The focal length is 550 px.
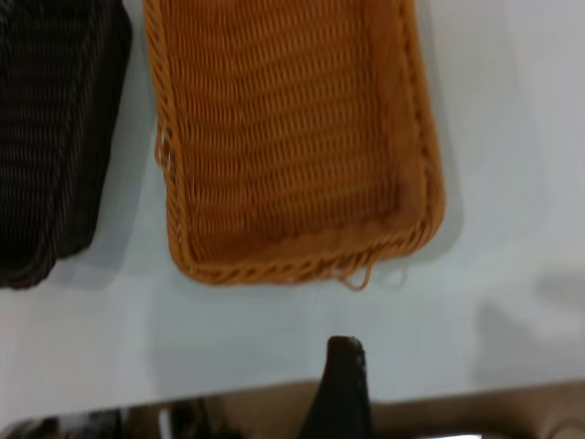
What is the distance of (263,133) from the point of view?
1.585ft

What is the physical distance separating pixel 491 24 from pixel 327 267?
23.3 centimetres

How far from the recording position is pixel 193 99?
1.499 feet

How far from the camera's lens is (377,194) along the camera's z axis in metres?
0.442

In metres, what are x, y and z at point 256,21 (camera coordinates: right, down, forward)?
(-0.028, -0.181, 0.499)

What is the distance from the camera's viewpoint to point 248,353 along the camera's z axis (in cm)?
47.7

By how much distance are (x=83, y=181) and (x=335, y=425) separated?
1.441ft

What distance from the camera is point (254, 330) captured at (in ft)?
1.562

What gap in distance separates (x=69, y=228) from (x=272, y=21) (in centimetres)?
25.2

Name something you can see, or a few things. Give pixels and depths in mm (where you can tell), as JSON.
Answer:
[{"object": "brown basket", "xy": [292, 136], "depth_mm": 472}, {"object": "black basket", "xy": [55, 136]}, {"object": "brown strip", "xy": [457, 412], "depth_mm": 414}]

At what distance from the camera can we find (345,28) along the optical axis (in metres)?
0.468

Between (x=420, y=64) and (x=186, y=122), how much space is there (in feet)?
0.619

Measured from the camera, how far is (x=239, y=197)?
18.64 inches

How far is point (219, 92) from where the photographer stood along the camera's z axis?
19.12 inches

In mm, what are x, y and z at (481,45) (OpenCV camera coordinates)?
(148, -138, 430)
